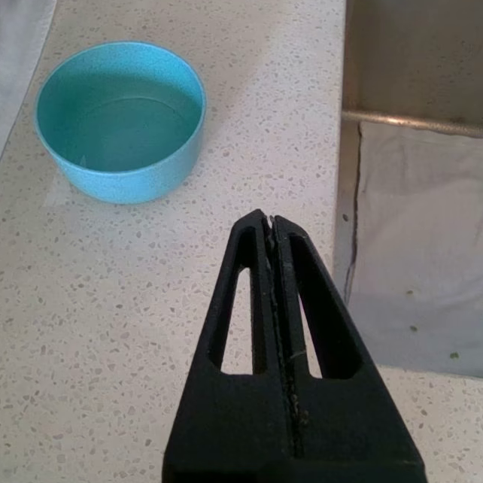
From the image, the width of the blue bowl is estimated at eleven centimetres.
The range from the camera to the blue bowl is thirty-five centimetres.
